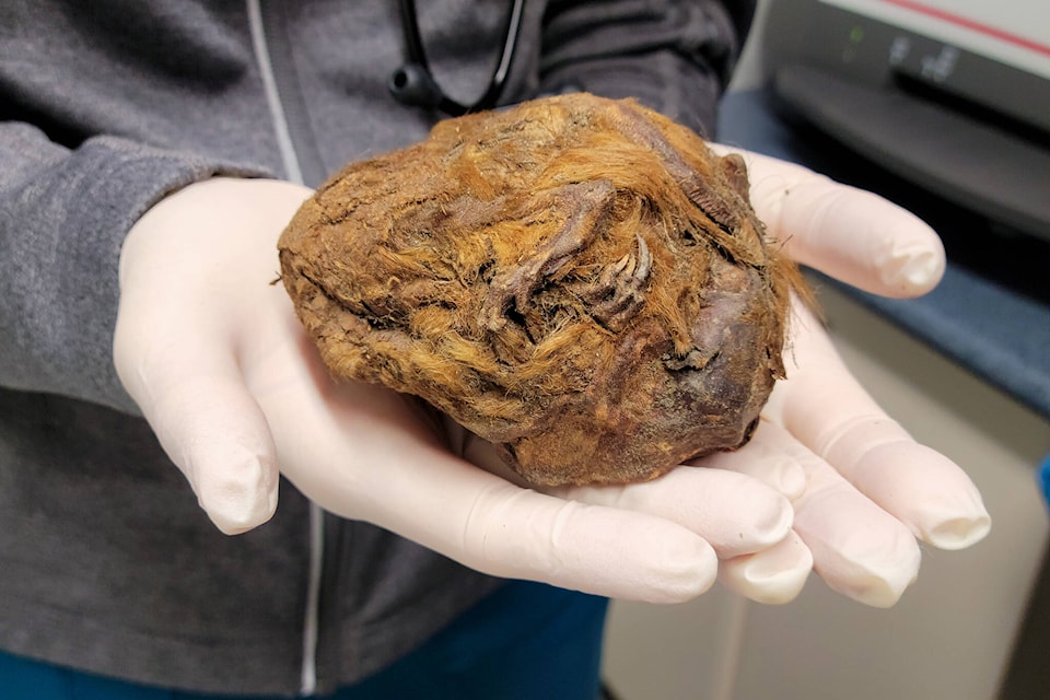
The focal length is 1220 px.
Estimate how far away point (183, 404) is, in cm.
30.9
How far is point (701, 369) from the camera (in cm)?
32.8
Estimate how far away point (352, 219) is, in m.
0.34
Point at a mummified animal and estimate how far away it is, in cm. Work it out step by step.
Pixel: (550, 287)
Edge pixels: (283, 234), (782, 335)
Size in the image = sqrt((782 - 283)**2 + (335 - 234)**2) = 509 px
Physical size ~ 13.8 cm
Distance from the camera = focal length * physical size / size in the image = 1220 * 13.8 / 509 = 33.1 cm
